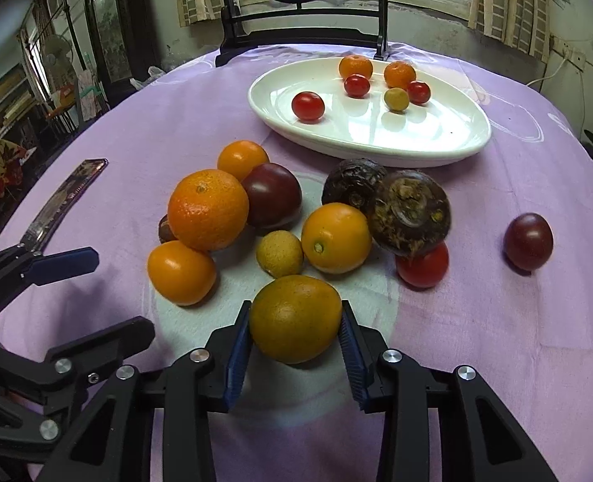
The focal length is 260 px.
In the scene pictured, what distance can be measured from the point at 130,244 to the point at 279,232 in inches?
4.94

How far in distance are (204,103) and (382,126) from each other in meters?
0.242

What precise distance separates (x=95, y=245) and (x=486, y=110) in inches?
19.21

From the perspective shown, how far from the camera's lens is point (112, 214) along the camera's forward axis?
0.195m

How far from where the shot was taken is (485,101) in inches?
10.53

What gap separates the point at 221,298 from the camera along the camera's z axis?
139 millimetres

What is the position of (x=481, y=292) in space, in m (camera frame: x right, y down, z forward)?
(0.113, 0.031, 0.124)

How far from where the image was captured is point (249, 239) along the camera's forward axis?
0.531 ft

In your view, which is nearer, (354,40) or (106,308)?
(106,308)

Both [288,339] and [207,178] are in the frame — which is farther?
[207,178]

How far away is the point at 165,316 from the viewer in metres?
0.133

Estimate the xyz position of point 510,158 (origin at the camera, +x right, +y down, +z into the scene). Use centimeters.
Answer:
(22.9, -8.9, 19.3)

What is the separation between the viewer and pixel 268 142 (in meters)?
0.223

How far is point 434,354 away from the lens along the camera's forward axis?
109 mm

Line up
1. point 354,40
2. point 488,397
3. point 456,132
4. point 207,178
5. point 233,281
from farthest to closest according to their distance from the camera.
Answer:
point 354,40 > point 456,132 > point 233,281 > point 207,178 > point 488,397

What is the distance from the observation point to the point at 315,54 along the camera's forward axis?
40.7 cm

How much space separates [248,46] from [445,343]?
65.2cm

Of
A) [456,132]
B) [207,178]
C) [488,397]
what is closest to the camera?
[488,397]

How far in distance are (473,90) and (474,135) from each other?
7.73 inches

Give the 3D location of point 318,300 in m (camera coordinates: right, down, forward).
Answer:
(0.009, 0.023, 0.099)

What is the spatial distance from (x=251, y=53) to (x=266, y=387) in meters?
0.635

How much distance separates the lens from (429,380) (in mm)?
67

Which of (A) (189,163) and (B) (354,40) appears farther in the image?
(B) (354,40)
